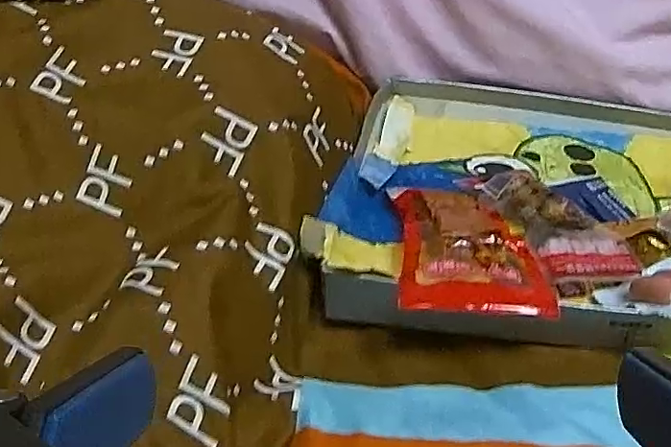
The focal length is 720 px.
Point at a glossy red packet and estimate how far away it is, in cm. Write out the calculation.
Position in the image: (474, 264)
Edges: (402, 249), (538, 256)
Apparent size = √((538 − 402)² + (256 − 249)²) = 136 px
Real size ≈ 7.3 cm
Depth = focal length × real size ÷ apparent size = 720 × 7.3 ÷ 136 = 38.6 cm
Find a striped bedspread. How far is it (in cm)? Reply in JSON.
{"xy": [456, 441], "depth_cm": 31.7}
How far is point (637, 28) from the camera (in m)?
0.566
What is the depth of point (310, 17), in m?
0.559
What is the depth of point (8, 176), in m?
0.326
